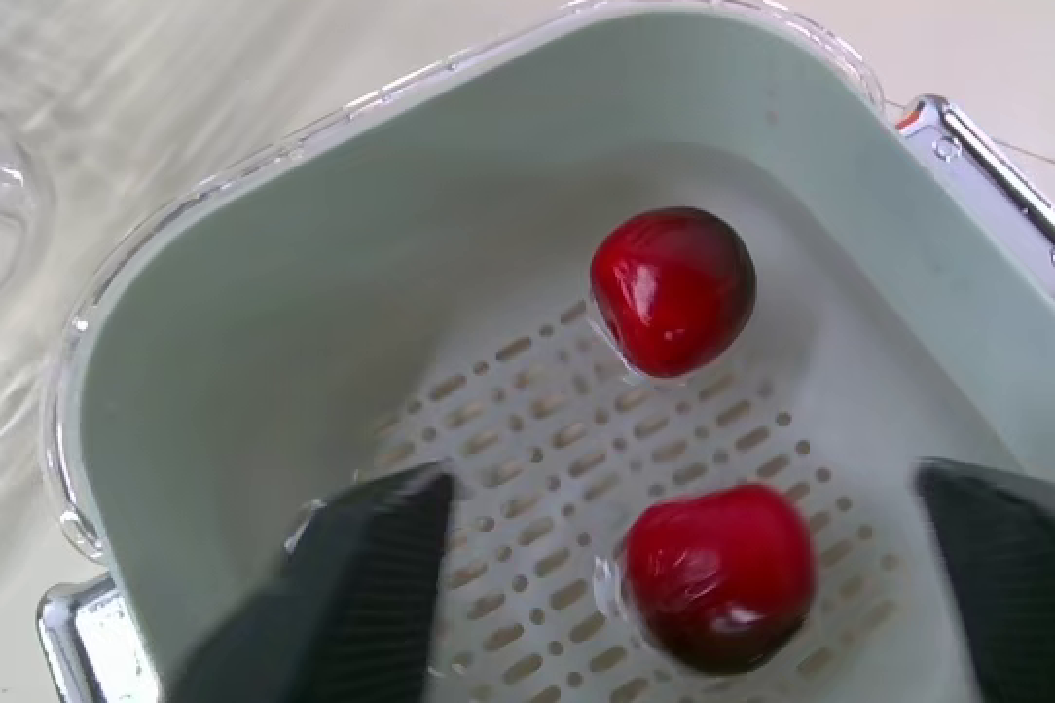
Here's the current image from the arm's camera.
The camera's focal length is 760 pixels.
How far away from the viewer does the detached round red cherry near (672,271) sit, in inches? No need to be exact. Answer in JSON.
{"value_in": 6}
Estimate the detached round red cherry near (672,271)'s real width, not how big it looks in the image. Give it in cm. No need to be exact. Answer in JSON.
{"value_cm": 3}
